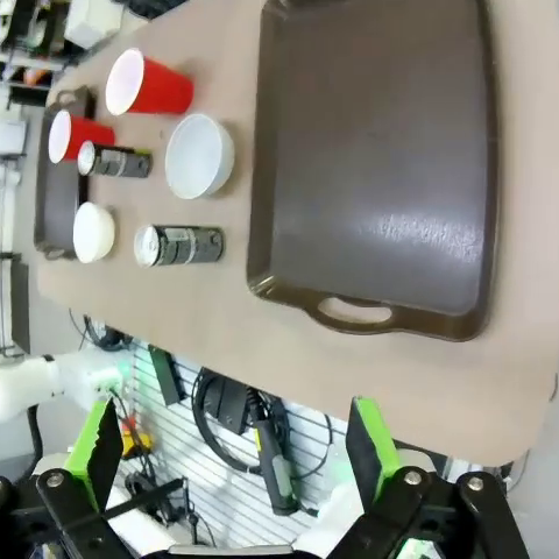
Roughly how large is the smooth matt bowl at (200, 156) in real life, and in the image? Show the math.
Physical span ≈ 11.4 cm
Edge pixels: (199, 113), (199, 196)
Span in the image = 196 − 113 = 83 px
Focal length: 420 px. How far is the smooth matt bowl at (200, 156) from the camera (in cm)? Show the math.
Distance = focal length × physical span ÷ span in the image = 420 × 11.4 ÷ 83 = 57.7 cm
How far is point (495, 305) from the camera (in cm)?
33.1
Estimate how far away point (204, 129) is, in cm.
55.8
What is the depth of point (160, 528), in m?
0.937
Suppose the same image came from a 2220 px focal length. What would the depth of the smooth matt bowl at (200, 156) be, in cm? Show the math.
Distance = focal length × physical span ÷ span in the image = 2220 × 11.4 ÷ 83 = 304.9 cm
